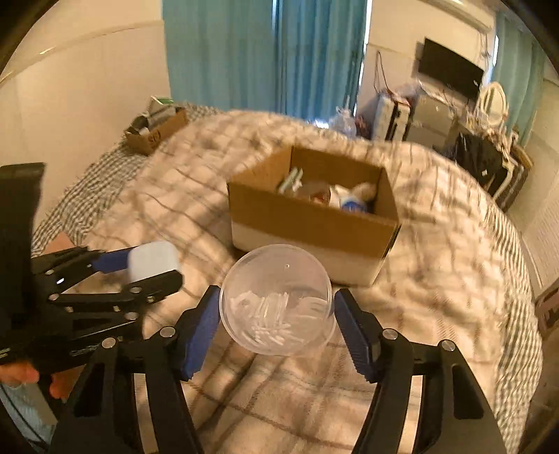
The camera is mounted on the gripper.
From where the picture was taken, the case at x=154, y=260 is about 157 millimetres away.
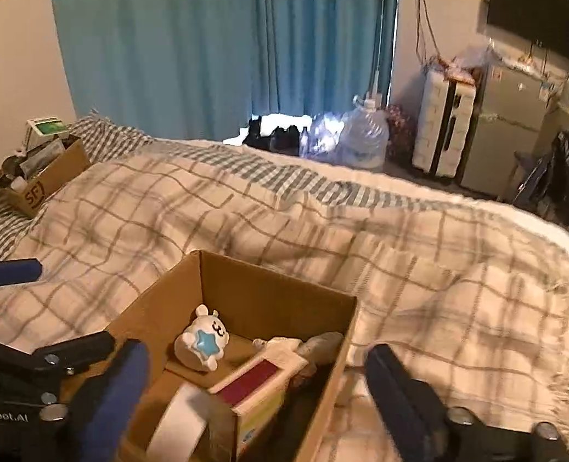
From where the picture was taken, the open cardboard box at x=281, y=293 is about 335 millimetres away.
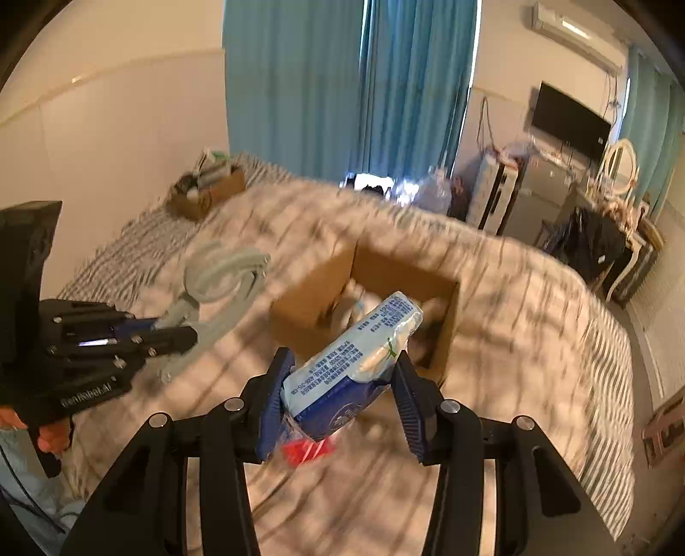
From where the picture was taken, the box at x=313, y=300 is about 348 millimetres away.
